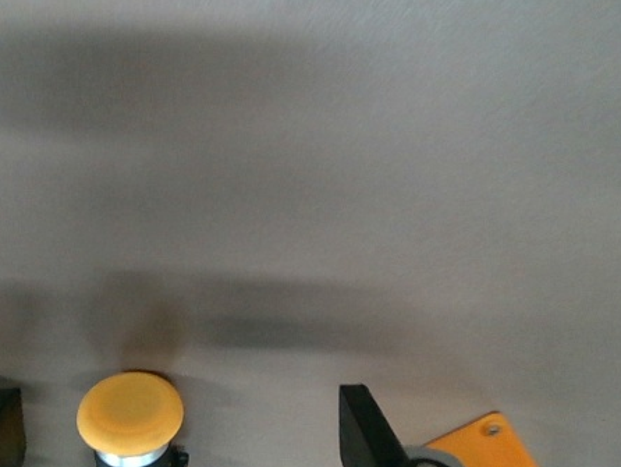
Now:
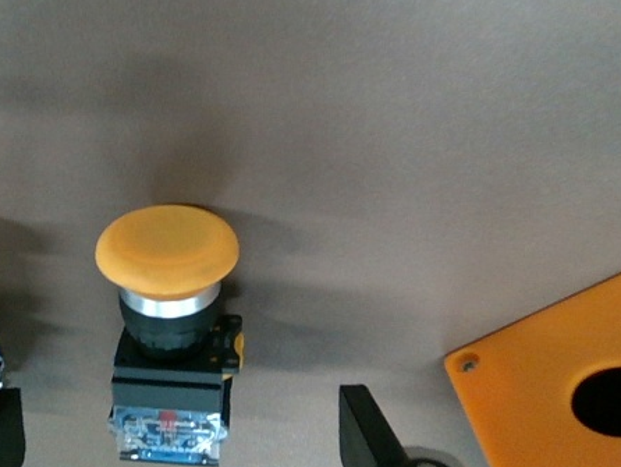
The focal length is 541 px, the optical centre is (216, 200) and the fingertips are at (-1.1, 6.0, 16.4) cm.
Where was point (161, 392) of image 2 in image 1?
out of view
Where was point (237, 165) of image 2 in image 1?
[184, 344]
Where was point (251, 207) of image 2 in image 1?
[195, 372]
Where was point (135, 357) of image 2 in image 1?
out of view
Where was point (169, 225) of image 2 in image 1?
[132, 394]
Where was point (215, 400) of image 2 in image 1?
out of view
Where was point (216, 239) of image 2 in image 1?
[166, 408]
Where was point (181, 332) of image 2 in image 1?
out of view
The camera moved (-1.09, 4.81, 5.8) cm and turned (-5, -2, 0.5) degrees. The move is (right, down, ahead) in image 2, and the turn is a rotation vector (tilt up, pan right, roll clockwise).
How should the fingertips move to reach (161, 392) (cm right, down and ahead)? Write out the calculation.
In image 1: out of view, so can't triangulate
Depth by eye ~ 15.6 cm
Right of the camera = (x - centre x) * depth / focal length = (161 - 216) * 15.6 / 541 = -1.6 cm
Down from the camera = (y - centre y) * depth / focal length = (392 - 200) * 15.6 / 541 = 5.5 cm
Offset = (right, down, depth) - fingertips = (-1.6, 5.5, 15.6) - (-1.1, 6.0, 16.4) = (-0.5, -0.5, -0.8) cm
Would closing now pinch that exact spot? yes
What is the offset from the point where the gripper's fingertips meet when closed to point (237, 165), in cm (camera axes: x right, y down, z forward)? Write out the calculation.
In image 1: (184, 344)
Lens distortion: small
Without the rotation = (184, 344) rotated by (5, 2, -0.5) degrees = (204, 294)
Disparity in y = 294 - 165 = 129 px
Pixels from centre = 294 - 200 = 94 px
Depth = (focal length * move down - pixels from centre * move ahead) / disparity = (541 * 4.81 - 94 * 5.8) / 129 = (2602.21 - 545.2) / 129 = 2057.01 / 129 = 15.9 cm
Right of the camera = (x - centre x) * depth / focal length = (237 - 216) * 15.9 / 541 = 0.6 cm
Down from the camera = (y - centre y) * depth / focal length = (165 - 200) * 15.9 / 541 = -1.0 cm
Offset = (right, down, depth) - fingertips = (0.6, -1.0, 15.9) - (-1.1, 6.0, 16.4) = (1.7, -7.0, -0.5) cm
Would closing now pinch that exact spot? no
